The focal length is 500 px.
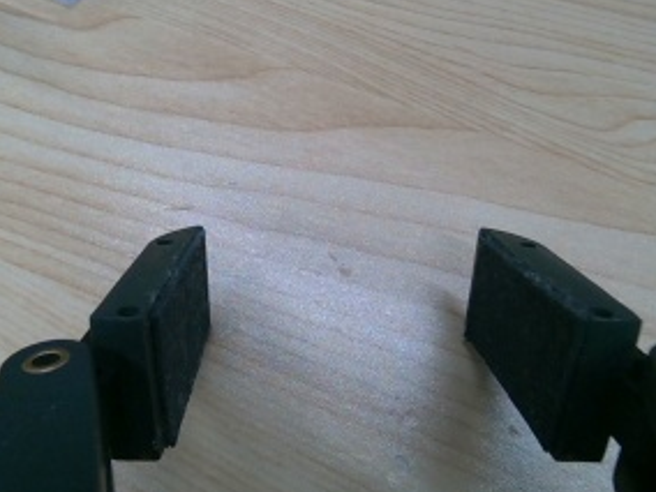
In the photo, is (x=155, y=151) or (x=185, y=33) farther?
(x=185, y=33)

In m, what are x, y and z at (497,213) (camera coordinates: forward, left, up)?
(0.126, -0.042, 0.008)

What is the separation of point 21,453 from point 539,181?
4.90 inches

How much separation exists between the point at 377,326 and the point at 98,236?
0.224 ft

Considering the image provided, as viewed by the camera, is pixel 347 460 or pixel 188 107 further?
pixel 188 107

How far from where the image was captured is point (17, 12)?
153mm

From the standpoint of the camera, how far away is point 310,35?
6.06 inches

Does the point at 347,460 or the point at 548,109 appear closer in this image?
the point at 347,460

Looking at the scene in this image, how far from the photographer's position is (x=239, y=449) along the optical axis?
0.313 feet

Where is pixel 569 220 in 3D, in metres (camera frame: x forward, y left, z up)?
(0.126, -0.059, 0.006)

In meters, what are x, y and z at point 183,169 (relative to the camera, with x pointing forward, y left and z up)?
(0.127, 0.037, 0.020)

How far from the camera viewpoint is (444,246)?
120mm

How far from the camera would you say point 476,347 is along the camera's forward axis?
10.6 centimetres

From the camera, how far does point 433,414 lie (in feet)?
0.332

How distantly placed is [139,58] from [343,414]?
0.381 ft

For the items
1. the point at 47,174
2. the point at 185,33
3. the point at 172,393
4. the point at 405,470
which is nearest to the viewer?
the point at 172,393

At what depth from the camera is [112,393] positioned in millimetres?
64

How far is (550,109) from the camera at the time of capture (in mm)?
144

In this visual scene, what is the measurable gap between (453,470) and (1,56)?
0.164 m

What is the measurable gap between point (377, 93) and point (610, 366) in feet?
0.321

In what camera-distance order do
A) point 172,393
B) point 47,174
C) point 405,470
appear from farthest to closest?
point 47,174 → point 405,470 → point 172,393

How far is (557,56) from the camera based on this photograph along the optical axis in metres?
0.155
